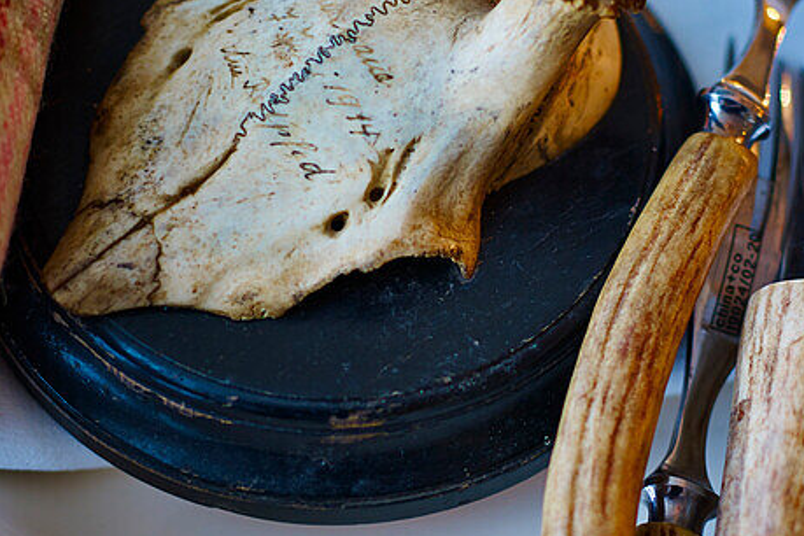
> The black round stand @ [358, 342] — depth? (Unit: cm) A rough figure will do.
Estimated at 35 centimeters.
